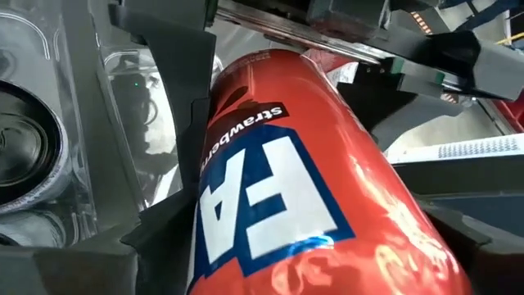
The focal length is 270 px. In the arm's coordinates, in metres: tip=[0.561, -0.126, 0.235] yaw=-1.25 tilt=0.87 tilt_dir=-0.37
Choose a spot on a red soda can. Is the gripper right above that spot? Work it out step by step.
Red soda can: at (310, 188)
Going straight down, the gripper lands at: (150, 211)
Offset right in the image ≈ -0.029 m, after correcting for the viewing angle (in raw pixels, the point is right of the landing spot)
Offset up in the image ≈ -0.004 m
Image right, in the arm's axes = (cos(yaw), sin(yaw)) = (cos(-1.25), sin(-1.25)) = (0.315, -0.949)
Image up, in the arm's axes = (-sin(yaw), cos(yaw)) = (0.949, 0.315)
Move = offset right * image right + offset up * image up = -0.029 * (0.315, -0.949) + (-0.004) * (0.949, 0.315) = (-0.013, 0.026) m
Target = tip + move = (0.561, -0.126) + (-0.013, 0.026) = (0.548, -0.100) m
Length of the move = sqrt((-0.013)^2 + 0.026^2) = 0.029 m
Lined up (within 0.02 m)? 0.029 >= 0.02, so no
